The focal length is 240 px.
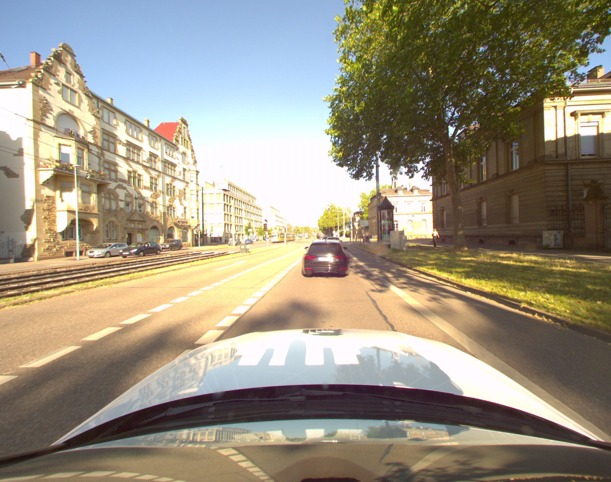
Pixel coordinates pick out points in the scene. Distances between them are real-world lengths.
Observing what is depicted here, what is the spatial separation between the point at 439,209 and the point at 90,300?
3114 centimetres

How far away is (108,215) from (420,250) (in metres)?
35.6

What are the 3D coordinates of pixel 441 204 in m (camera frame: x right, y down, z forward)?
(16.02, -4.17, 27.85)

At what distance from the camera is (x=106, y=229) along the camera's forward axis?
3128 centimetres

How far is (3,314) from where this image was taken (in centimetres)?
533

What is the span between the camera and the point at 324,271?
8.69 meters

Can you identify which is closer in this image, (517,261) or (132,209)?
(517,261)

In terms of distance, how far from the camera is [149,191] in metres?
38.5

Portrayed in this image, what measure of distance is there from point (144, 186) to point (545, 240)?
4566 centimetres

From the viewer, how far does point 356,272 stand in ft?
34.0

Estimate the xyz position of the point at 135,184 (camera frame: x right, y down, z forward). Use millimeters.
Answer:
(-23966, -7916, 35873)

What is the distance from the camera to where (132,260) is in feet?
64.8

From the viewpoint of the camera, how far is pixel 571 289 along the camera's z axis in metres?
5.16

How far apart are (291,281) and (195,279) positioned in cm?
370

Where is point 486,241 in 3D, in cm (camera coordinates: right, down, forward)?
(1546, 5, 2007)

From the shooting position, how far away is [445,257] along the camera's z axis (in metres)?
12.7

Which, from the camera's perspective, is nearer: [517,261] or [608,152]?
[517,261]

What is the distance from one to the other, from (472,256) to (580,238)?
639 cm

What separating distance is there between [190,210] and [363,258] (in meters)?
42.8

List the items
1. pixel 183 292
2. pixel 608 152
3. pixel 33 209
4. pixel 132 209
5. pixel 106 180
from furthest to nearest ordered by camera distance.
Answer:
pixel 132 209
pixel 106 180
pixel 33 209
pixel 608 152
pixel 183 292

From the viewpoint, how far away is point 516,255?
10963mm

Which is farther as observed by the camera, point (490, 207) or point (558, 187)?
point (490, 207)

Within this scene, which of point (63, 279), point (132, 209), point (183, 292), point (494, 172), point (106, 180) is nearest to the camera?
point (183, 292)
